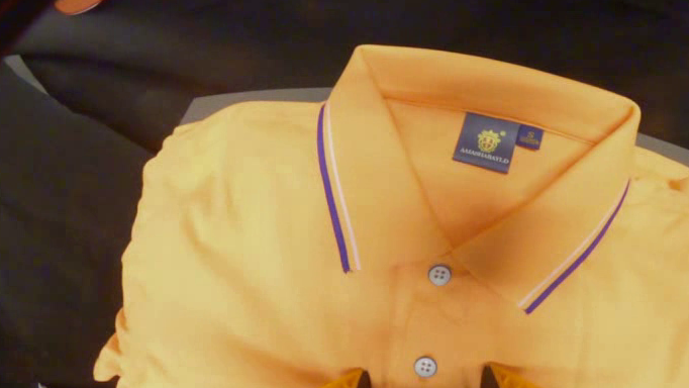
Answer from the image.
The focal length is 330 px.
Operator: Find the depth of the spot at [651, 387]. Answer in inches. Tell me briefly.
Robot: The depth is 3.1 inches.
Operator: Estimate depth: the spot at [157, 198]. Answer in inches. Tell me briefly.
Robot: Somewhere near 7.9 inches.
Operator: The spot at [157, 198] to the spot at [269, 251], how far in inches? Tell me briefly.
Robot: Around 4.1 inches, point to point.
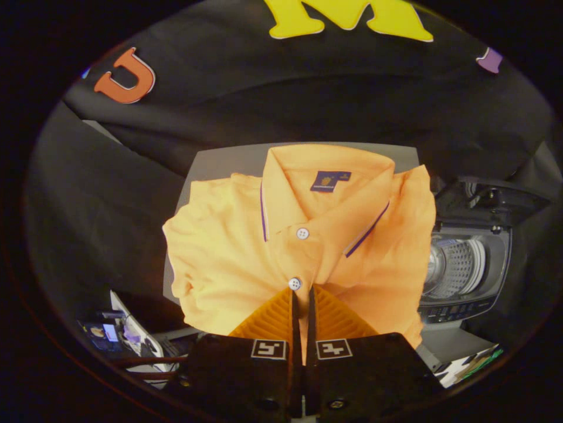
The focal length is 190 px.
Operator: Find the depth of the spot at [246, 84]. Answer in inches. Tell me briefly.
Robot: The depth is 16.0 inches.
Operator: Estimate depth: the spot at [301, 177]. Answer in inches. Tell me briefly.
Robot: Somewhere near 8.7 inches.
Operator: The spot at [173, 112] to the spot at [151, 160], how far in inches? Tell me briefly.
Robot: Around 11.4 inches, point to point.
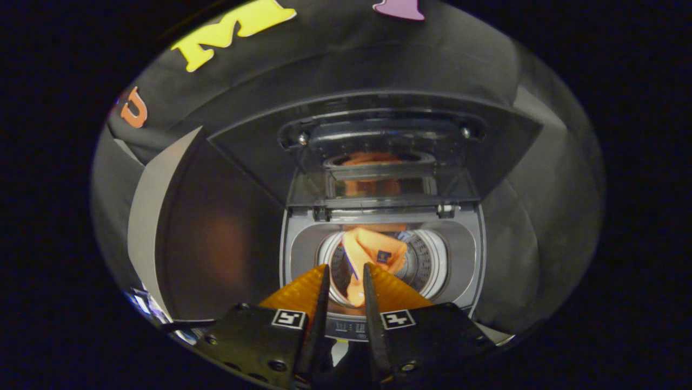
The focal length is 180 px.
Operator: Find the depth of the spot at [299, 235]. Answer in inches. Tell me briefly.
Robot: The depth is 12.1 inches.
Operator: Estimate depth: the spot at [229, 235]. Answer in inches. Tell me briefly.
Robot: Somewhere near 8.3 inches.
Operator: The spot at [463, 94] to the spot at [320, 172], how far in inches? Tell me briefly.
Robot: Around 6.7 inches, point to point.
